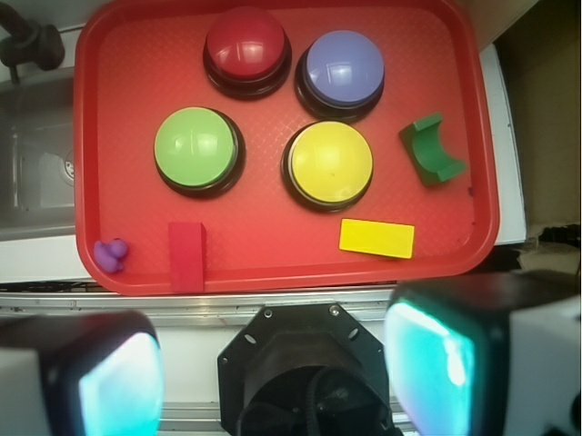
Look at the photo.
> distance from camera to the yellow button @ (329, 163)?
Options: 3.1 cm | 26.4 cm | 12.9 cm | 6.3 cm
26.4 cm
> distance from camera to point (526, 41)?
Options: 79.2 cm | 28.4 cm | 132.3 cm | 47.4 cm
28.4 cm
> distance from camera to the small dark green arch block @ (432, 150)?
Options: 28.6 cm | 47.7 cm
28.6 cm
